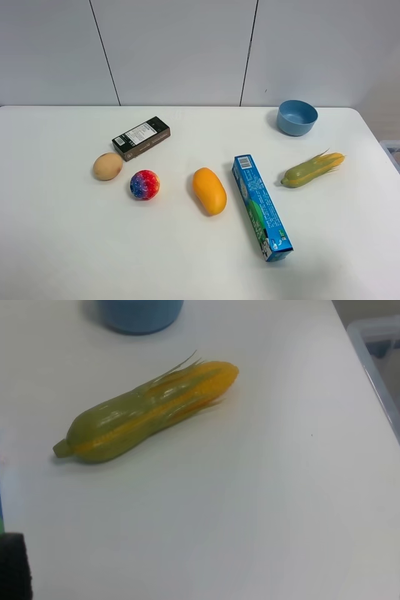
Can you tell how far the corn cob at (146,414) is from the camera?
Relative to the camera, the corn cob at (146,414) sits at a depth of 43.2 cm.
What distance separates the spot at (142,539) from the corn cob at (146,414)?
A string stretched from the spot at (142,539) to the corn cob at (146,414) would measure 11.8 cm.
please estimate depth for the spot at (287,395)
In this image, the depth of the spot at (287,395) is roughly 49.3 cm.
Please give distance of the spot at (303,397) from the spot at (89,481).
In the real scene, the spot at (303,397) and the spot at (89,481) are separated by 24.1 cm, point to point.
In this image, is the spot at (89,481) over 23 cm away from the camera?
yep
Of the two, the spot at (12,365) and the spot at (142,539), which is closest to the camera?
Weighing the spot at (12,365) against the spot at (142,539) for camera distance, the nearer is the spot at (142,539).
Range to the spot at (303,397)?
Seen from the camera, the spot at (303,397) lies at a depth of 49.1 cm.
